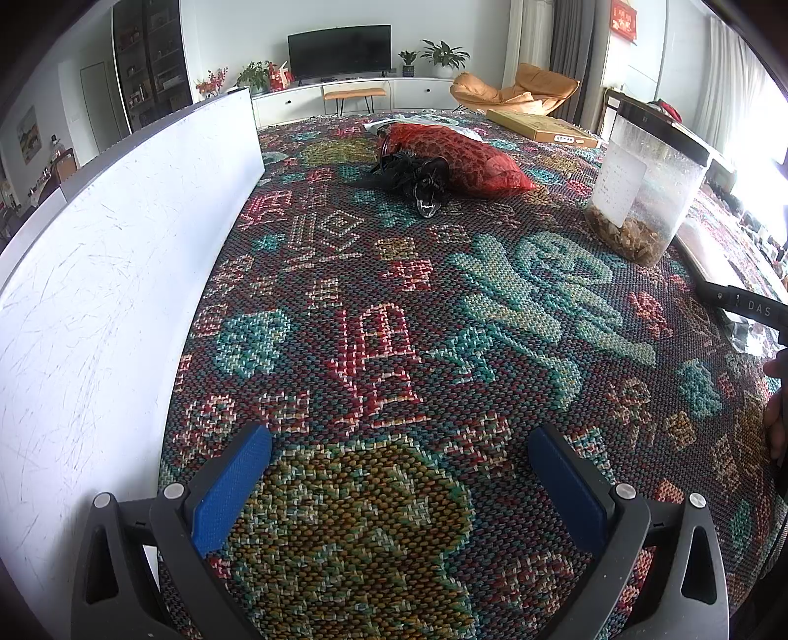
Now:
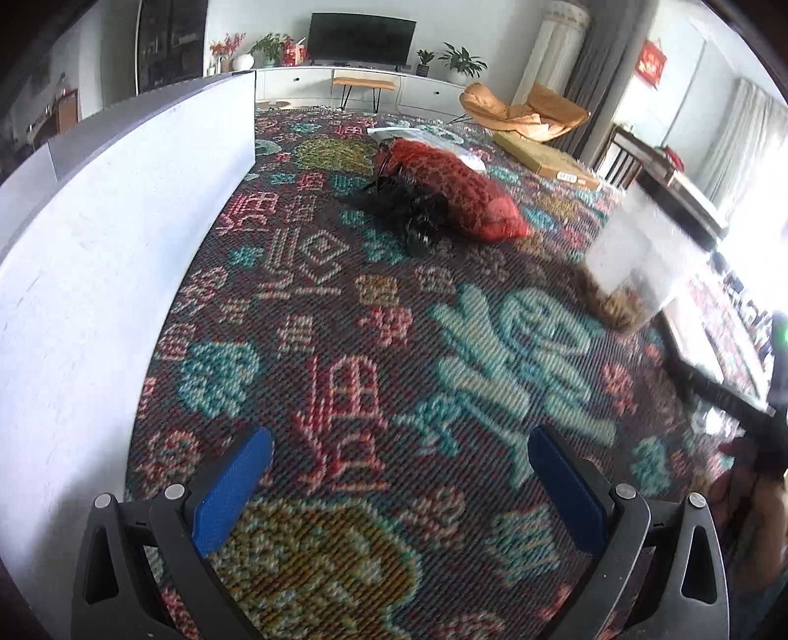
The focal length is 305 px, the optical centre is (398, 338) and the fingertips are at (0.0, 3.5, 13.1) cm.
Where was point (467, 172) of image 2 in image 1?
[462, 139]
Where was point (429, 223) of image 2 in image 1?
[434, 185]
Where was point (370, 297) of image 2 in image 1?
[390, 254]
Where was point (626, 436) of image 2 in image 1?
[667, 358]
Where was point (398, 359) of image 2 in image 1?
[423, 301]
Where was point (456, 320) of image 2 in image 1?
[476, 264]
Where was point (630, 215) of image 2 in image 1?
[621, 147]
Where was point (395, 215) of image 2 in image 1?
[401, 183]
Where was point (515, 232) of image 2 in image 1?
[518, 184]
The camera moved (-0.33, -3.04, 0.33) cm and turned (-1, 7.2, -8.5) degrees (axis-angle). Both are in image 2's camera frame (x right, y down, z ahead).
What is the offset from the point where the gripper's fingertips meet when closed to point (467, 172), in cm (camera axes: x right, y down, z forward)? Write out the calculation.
Same point in image 1: (462, 139)
Lens distortion: too large to triangulate
Depth by eye ≈ 20.7 cm
Right of the camera ≈ 5.4 cm
Down from the camera ≈ -12.9 cm
From the fingertips = (right, down, depth) - fingertips = (5.4, -12.9, 20.7) - (0.0, 3.5, 13.1) = (5.4, -16.4, 7.6) cm
Would the fingertips close on that exact spot? no
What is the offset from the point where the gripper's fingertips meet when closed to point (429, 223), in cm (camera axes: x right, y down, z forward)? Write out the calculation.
Same point in image 1: (434, 185)
Lens distortion: too large to triangulate
Depth by eye ≈ 18.7 cm
Right of the camera ≈ 2.0 cm
Down from the camera ≈ -7.5 cm
From the fingertips = (right, down, depth) - fingertips = (2.0, -7.5, 18.7) - (0.0, 3.5, 13.1) = (2.0, -11.0, 5.6) cm
Would the fingertips close on that exact spot? no
